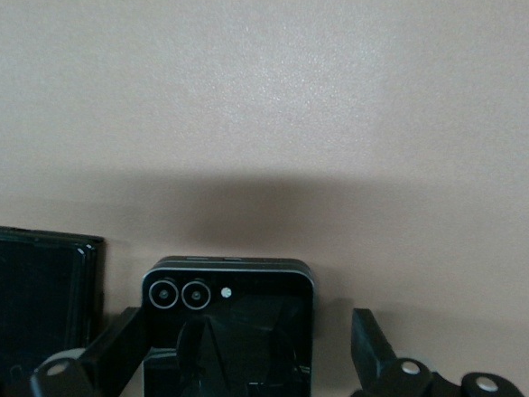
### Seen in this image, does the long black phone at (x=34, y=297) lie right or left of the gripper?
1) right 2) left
2

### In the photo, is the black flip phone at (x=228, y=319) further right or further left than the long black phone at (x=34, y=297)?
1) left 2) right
2

